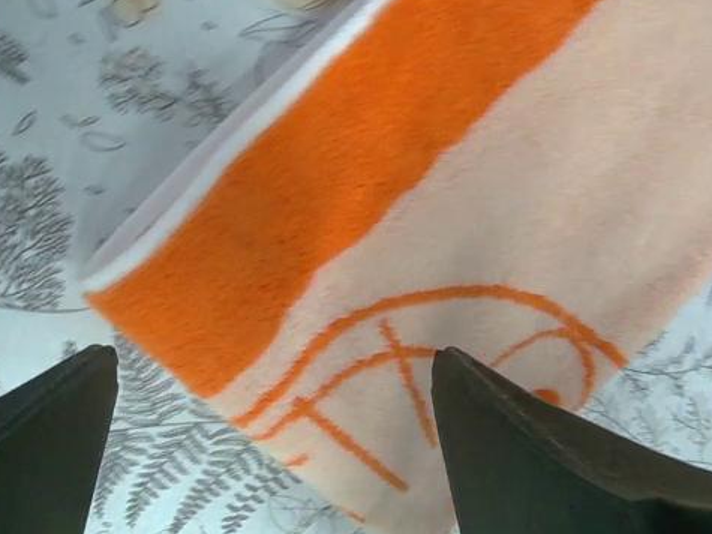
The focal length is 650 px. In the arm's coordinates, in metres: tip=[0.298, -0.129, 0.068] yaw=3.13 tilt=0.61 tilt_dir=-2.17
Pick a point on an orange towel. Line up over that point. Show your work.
Orange towel: pixel (481, 185)
Going straight down, the gripper lands at: (220, 291)
Offset right in the image ~ 0.089 m
Offset up in the image ~ 0.024 m
Image right, in the arm's axes = (cos(yaw), sin(yaw)) = (cos(3.13), sin(3.13)) = (-1.000, 0.012)
Image up, in the arm's axes = (-sin(yaw), cos(yaw)) = (-0.012, -1.000)
Move = offset right * image right + offset up * image up = 0.089 * (-1.000, 0.012) + 0.024 * (-0.012, -1.000) = (-0.089, -0.023) m
New position = tip + move = (0.298, -0.129) + (-0.089, -0.023) = (0.209, -0.152) m
Length of the move = sqrt((-0.089)**2 + (-0.023)**2) = 0.092 m
Lined up to begin with (within 0.02 m)? 0.092 >= 0.02, so no
